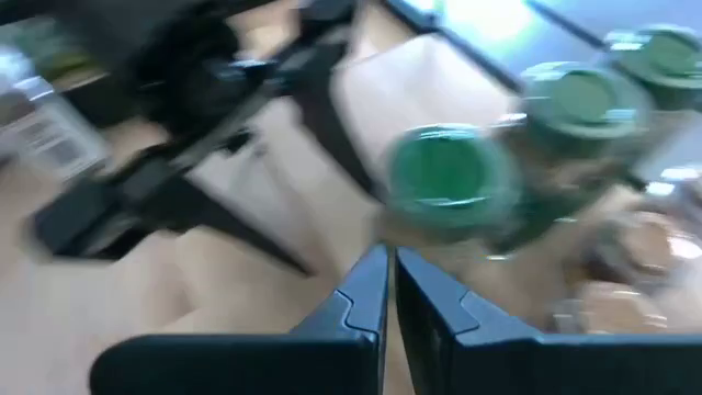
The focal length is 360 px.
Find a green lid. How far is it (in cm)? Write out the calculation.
Position in the image: (586, 108)
Edges: (524, 110), (649, 110)
Span in pixels = 649 - 524 = 125 px
Actual span ~ 4.8 cm
Distance = focal length * actual span / span in pixels = 360 * 4.8 / 125 = 13.8 cm
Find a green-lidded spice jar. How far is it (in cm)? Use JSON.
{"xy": [574, 135], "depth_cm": 13.2}
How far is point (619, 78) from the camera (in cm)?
14.5
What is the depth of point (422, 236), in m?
0.123
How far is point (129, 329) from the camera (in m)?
0.245
